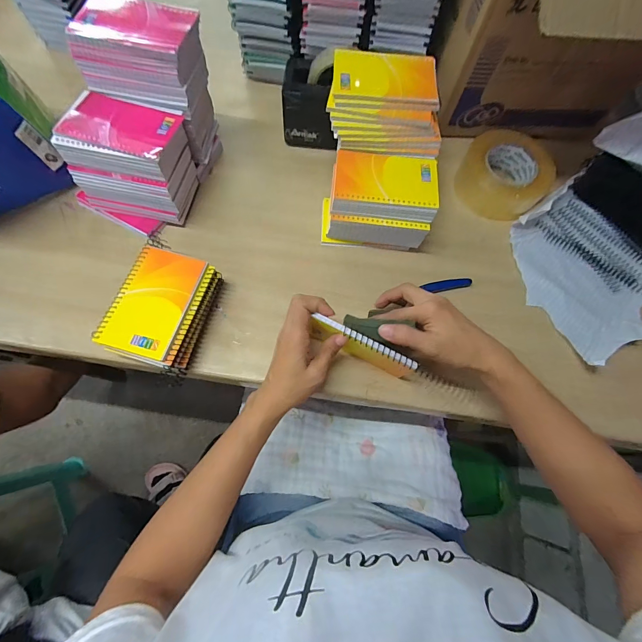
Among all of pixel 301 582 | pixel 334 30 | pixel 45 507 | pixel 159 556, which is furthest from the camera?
pixel 45 507

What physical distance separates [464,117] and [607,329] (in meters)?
0.390

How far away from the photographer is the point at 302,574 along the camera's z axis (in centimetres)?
20.9

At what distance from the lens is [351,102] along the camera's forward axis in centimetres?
41.8

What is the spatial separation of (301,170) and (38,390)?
534 mm

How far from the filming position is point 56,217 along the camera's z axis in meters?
0.489

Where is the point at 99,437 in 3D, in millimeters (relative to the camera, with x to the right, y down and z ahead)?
(-837, 440, 1251)

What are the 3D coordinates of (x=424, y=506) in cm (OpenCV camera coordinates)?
(15.3, 27.3, 49.2)

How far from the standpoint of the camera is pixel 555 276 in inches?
19.32

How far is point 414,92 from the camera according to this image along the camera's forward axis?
0.421 meters

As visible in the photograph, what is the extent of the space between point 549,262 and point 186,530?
0.576 metres

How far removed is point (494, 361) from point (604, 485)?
0.142 meters

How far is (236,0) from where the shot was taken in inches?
19.62

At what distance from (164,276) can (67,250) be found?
0.643 ft

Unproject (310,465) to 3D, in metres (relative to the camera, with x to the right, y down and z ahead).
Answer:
(-0.016, 0.228, 0.525)

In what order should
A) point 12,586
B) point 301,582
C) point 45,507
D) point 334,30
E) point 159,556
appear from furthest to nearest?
point 45,507 → point 334,30 → point 12,586 → point 159,556 → point 301,582

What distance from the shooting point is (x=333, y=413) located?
23.56 inches

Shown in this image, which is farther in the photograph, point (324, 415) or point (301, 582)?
point (324, 415)

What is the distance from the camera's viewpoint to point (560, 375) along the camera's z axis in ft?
1.479

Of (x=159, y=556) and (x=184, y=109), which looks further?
(x=184, y=109)

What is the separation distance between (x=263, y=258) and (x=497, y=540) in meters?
1.402

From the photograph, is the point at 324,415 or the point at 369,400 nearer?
the point at 369,400

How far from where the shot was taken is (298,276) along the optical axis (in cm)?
47.4
